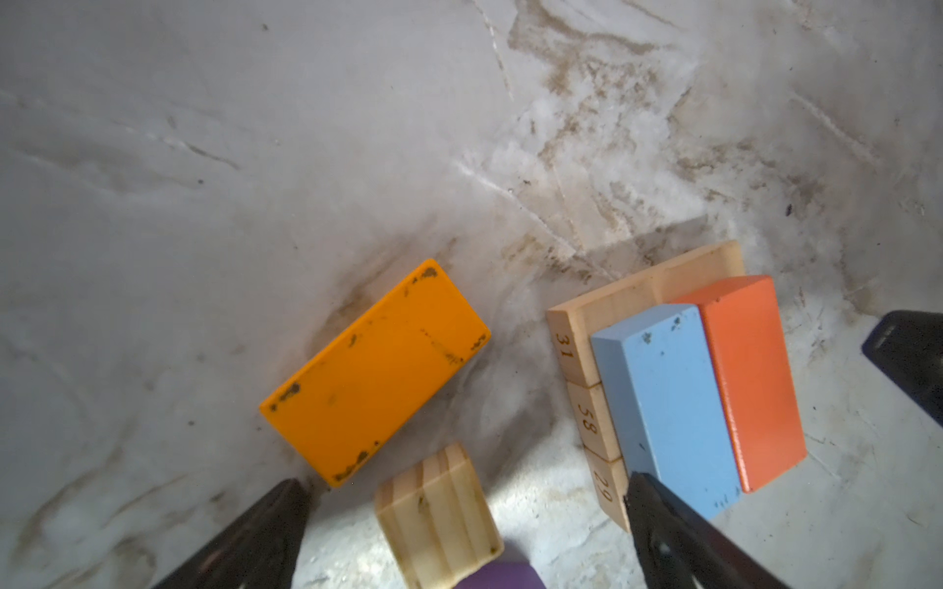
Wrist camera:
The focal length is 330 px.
If you crop this photo from the bottom edge upward, is the orange bar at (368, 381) the last of the two to be cut away, compared with the tan cube at (433, 514)? yes
If y grows downward from the top of the photo, does the blue block at (653, 354) have a smaller y than the tan cube at (433, 514)? yes
To make the centring error on the blue block at (653, 354) worse, should the camera be rotated right or left? left
To widen the gap between the orange bar and the blue block at (653, 354) by moving only the orange bar, should it be shoved right or left in the image? left
Which way, right or left in the camera view, would the red-orange block at (738, 305) need to slide to close the horizontal gap with the orange bar? left
